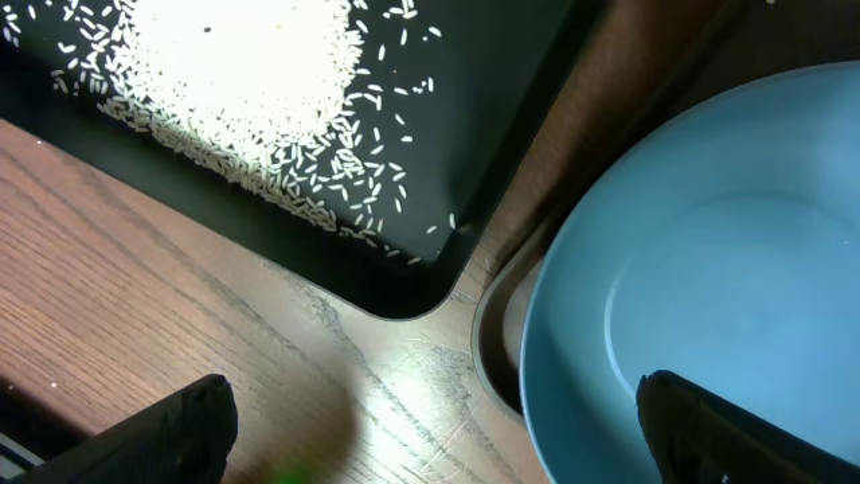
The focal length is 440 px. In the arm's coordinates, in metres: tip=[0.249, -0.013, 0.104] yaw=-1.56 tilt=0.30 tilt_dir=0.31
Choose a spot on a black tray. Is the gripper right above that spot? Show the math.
Black tray: at (500, 59)
Spot straight below the gripper: (449, 293)
Error right in the picture ≈ 0.019 m
Error up in the picture ≈ 0.094 m
Picture right, in the arm's axes = (cos(yaw), sin(yaw)) = (cos(-1.56), sin(-1.56)) = (0.011, -1.000)
Picture up, in the arm's axes = (-sin(yaw), cos(yaw)) = (1.000, 0.011)
Move = error right × picture right + error up × picture up = 0.019 × (0.011, -1.000) + 0.094 × (1.000, 0.011) = (0.094, -0.018) m
Goal = tip + move = (0.249, -0.013) + (0.094, -0.018) = (0.343, -0.031) m
Length of the move = √(0.094² + (-0.018)²) = 0.096 m
Lined up (within 0.02 m)? 0.096 ≥ 0.02, so no
